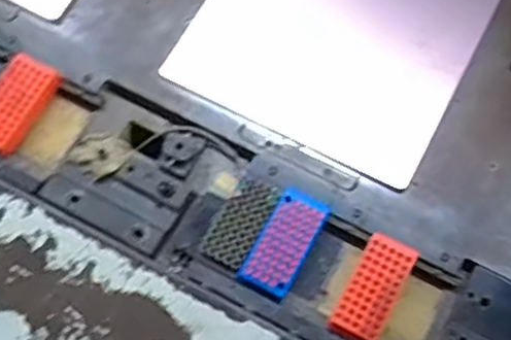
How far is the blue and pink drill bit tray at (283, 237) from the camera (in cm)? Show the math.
Edges: (310, 196), (258, 289)
Actual span ~ 11.7 cm
Span in the image = sqrt((310 - 258)**2 + (289 - 196)**2) = 107 px
Focal length ~ 680 px
Distance from the camera = focal length * actual span / span in the image = 680 * 11.7 / 107 = 74.4 cm
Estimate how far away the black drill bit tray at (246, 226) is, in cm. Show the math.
Edges: (262, 181), (215, 262)
Actual span ~ 10.4 cm
Span in the image = sqrt((262 - 215)**2 + (262 - 181)**2) = 94 px
Distance from the camera = focal length * actual span / span in the image = 680 * 10.4 / 94 = 75.2 cm
